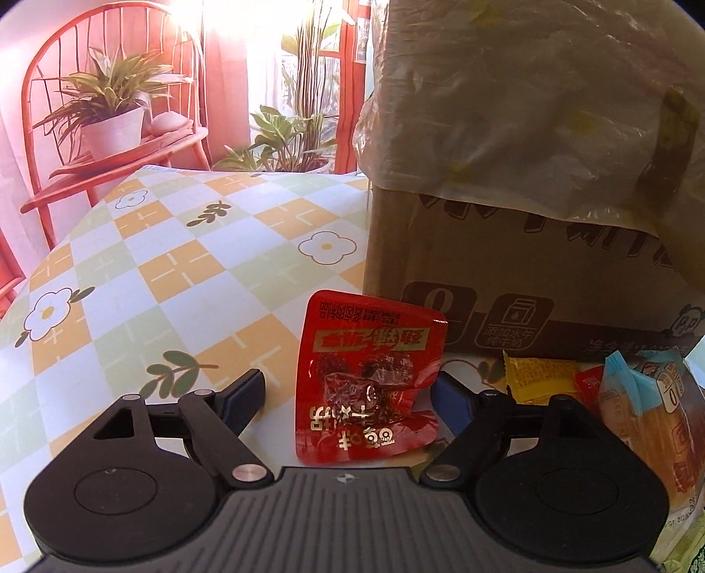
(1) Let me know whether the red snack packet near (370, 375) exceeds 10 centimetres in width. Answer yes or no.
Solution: No.
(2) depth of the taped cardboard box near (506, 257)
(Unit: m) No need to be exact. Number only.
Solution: 0.13
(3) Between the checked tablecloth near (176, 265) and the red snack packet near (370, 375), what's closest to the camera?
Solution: red snack packet
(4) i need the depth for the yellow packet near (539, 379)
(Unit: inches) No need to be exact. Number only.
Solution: 6
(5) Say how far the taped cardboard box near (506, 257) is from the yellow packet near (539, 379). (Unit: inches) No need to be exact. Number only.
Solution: 3
